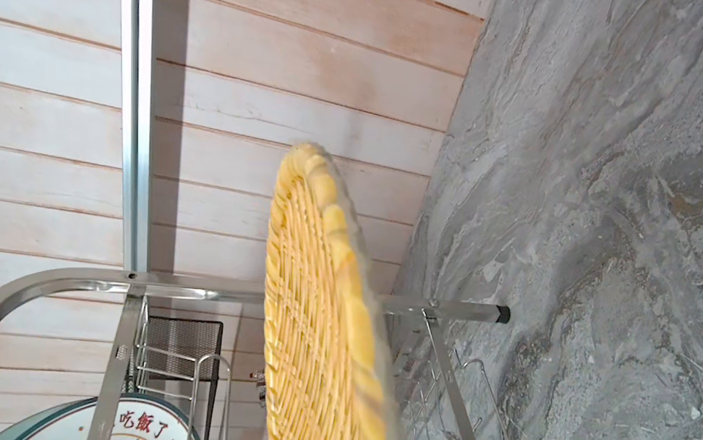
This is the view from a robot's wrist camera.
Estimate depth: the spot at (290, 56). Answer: 24 inches
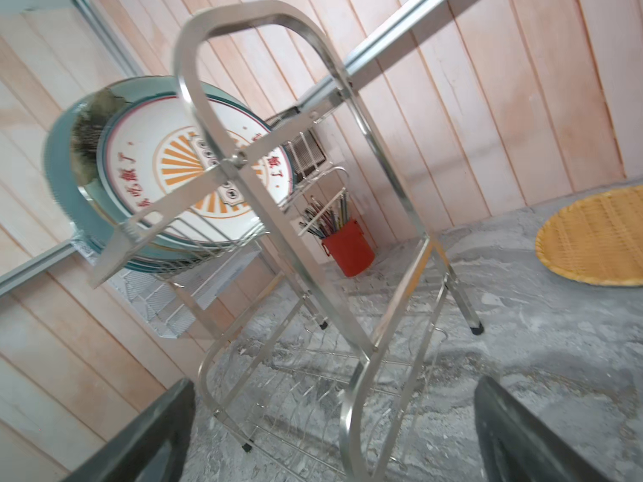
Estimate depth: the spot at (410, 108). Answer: 22 inches
